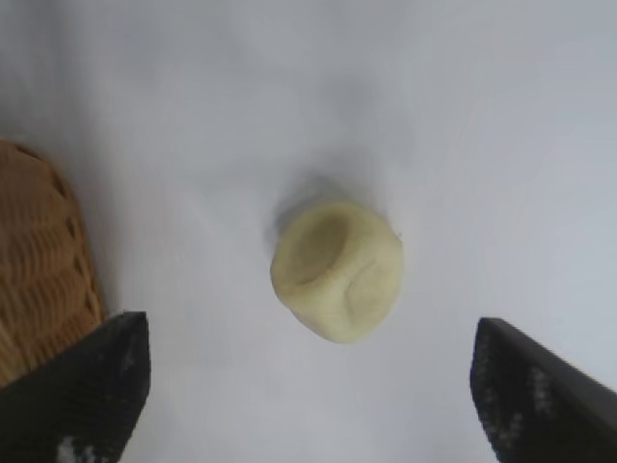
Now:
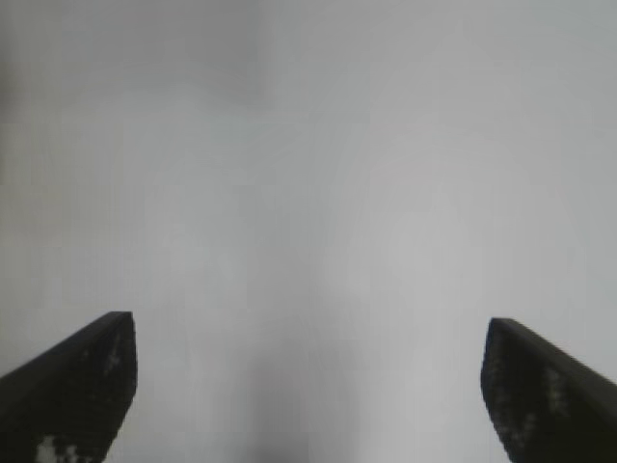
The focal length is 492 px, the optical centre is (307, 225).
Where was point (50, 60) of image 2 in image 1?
[161, 185]
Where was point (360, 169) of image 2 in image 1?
[507, 277]
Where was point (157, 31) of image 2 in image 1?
[260, 145]
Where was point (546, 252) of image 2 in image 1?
out of view
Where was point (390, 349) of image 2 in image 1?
out of view
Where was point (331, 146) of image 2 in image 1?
[466, 251]
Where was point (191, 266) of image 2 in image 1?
[312, 389]
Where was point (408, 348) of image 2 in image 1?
out of view
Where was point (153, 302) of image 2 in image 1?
[275, 427]
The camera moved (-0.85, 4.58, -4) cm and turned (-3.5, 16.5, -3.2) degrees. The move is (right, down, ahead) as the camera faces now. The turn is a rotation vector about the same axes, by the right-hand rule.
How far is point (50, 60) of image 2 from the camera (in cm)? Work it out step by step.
In image 1: (161, 185)
Lens distortion: small
With the camera's turn undone = (161, 185) rotated by (3.5, -16.5, 3.2) degrees = (-11, 133)
Disparity in y = 133 − 60 = 73 px
Pixels from centre = 133 − 225 = -92 px
Depth = (focal length × move down − pixels from centre × move ahead) / disparity = (492 × 4.58 − (-92) × (-4)) / 73 = (2253.36 − 368) / 73 = 1885.36 / 73 = 25.8 cm
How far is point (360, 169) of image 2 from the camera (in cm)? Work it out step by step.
In image 1: (507, 277)
Lens distortion: small
With the camera's turn undone = (507, 277) rotated by (3.5, -16.5, 3.2) degrees = (353, 251)
Disparity in y = 251 − 169 = 82 px
Pixels from centre = 251 − 225 = 26 px
Depth = (focal length × move down − pixels from centre × move ahead) / disparity = (492 × 4.58 − 26 × (-4)) / 82 = (2253.36 − (-104)) / 82 = 2357.36 / 82 = 28.7 cm
